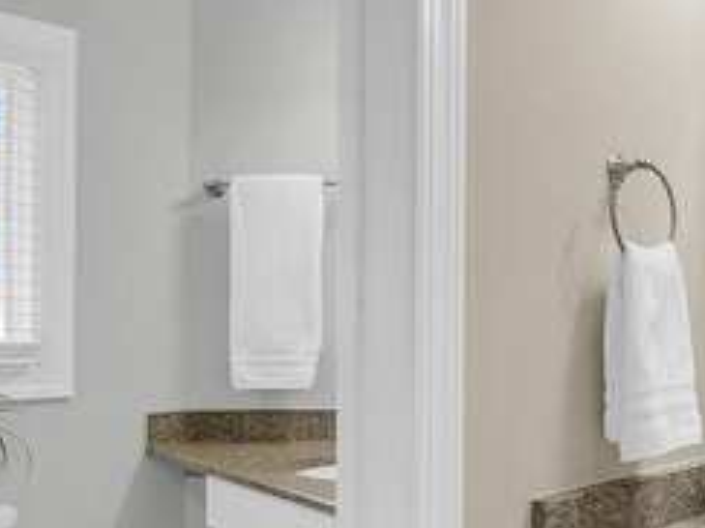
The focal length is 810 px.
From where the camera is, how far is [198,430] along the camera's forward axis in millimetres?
2743

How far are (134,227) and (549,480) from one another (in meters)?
1.79

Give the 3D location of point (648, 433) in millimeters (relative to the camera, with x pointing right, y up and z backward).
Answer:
(492, -282, -1268)

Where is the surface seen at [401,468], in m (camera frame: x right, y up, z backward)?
(0.08, -0.29, -1.16)

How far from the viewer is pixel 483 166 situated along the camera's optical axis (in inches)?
48.5

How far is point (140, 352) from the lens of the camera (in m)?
2.70

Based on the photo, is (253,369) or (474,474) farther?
(253,369)

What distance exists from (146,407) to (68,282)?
1.45 ft

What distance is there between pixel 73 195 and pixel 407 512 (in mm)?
1795

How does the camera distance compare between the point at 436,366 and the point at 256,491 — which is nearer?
the point at 436,366

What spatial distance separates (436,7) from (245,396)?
5.96ft

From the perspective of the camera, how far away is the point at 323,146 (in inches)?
110

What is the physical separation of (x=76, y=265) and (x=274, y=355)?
2.02ft

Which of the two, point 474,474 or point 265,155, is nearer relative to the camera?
point 474,474

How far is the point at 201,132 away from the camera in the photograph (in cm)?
283

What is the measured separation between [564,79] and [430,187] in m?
0.36

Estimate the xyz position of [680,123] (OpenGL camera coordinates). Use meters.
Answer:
(0.65, 0.28, -1.53)

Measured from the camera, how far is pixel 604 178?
1385mm

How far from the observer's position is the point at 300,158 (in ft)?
9.19

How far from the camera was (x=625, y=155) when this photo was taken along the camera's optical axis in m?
1.42

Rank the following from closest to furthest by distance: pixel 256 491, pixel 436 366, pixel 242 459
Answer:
pixel 436 366 < pixel 256 491 < pixel 242 459

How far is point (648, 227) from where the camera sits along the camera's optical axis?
147 centimetres

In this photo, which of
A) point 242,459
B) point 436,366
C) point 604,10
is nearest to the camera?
point 436,366
